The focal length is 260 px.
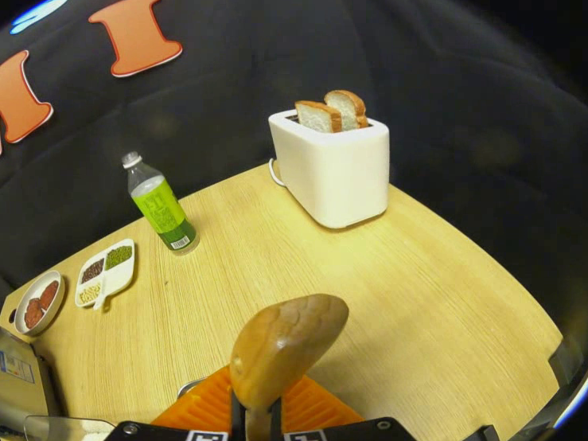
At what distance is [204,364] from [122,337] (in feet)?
0.508

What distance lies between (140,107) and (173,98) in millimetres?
76

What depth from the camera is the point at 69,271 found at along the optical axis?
17.07 inches

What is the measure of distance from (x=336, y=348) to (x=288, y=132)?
1.016 feet

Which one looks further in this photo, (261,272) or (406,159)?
(406,159)

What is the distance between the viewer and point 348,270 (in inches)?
12.55

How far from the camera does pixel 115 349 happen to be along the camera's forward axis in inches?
10.07

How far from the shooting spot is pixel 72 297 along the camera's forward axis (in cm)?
35.9

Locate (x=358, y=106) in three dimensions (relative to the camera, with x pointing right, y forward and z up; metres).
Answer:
(0.087, 0.291, 0.166)

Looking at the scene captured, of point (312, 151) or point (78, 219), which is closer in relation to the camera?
point (312, 151)

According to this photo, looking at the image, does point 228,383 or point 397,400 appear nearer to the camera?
point 228,383

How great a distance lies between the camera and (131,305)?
323 mm

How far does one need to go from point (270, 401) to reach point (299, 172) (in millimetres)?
332

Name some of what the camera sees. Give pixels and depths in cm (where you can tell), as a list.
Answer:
- cooker (1,377)
- white toaster (335,166): 30.2 cm
- green-labelled bottle (160,206): 34.1 cm
- clear container (64,437)
- wooden spoon (287,345)
- wooden table (418,302): 26.0 cm

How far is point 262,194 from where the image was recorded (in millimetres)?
507

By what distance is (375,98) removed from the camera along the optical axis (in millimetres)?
675

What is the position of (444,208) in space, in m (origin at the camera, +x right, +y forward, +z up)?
(0.457, 0.678, 0.054)

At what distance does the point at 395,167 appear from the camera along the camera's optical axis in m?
0.757
